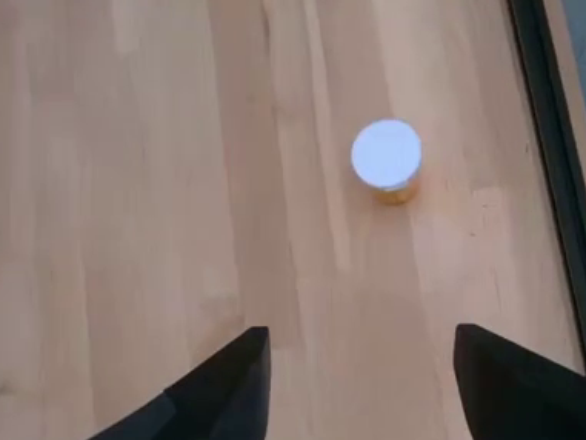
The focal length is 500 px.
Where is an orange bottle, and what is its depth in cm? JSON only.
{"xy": [385, 160], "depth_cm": 31.7}
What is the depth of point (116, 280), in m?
0.423
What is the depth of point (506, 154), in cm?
36.6
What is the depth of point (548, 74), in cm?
35.3
